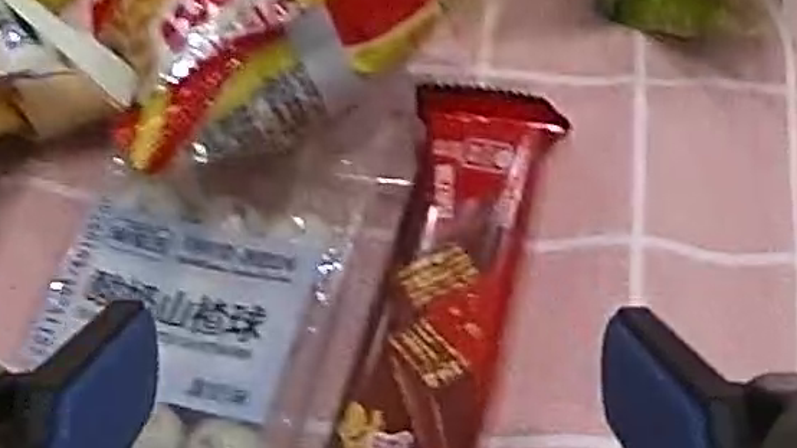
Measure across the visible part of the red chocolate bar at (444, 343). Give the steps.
Physical span: about 2.4 cm
Edges: (378, 325), (500, 358)
Span in pixels = sqrt((500 - 378)^2 + (358 - 325)^2) = 126 px
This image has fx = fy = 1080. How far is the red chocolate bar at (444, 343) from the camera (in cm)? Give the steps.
Distance = focal length * physical span / span in pixels = 1080 * 2.4 / 126 = 20.6 cm
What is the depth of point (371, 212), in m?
0.233
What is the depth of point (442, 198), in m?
0.220
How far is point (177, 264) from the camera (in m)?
0.211
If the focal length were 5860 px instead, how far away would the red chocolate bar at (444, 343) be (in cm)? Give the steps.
Distance = focal length * physical span / span in pixels = 5860 * 2.4 / 126 = 111.6 cm
